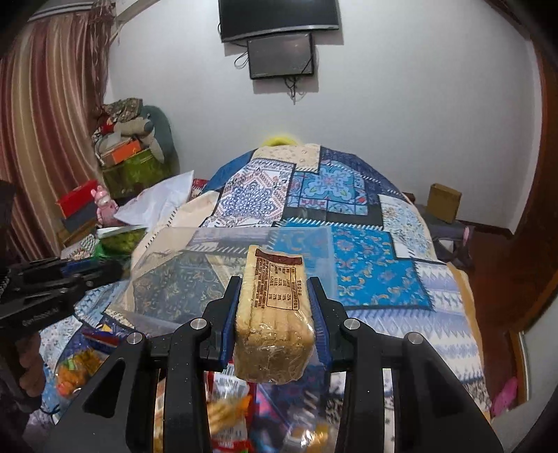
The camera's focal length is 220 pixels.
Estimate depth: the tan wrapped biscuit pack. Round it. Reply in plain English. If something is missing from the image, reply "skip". Roughly 9 cm.
